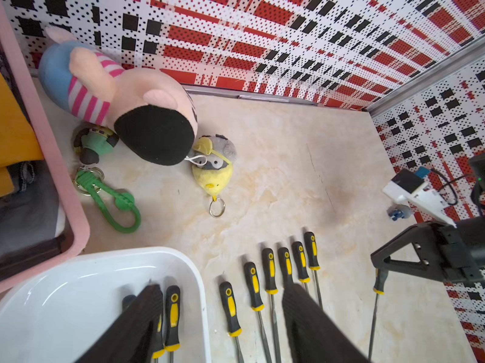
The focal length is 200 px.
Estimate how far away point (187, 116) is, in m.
0.224
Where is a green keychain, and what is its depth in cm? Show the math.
Pixel: (86, 179)
Opposite edges: (85, 168), (137, 228)
Apparent span = √((137 - 85)² + (228 - 168)²) = 79 px
Real span ≈ 9.2 cm
Distance = focal length × real span / apparent span = 200 × 9.2 / 79 = 23.3 cm
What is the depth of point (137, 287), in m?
0.240
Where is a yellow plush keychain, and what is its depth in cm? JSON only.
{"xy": [213, 154], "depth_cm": 28.5}
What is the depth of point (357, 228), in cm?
46.2
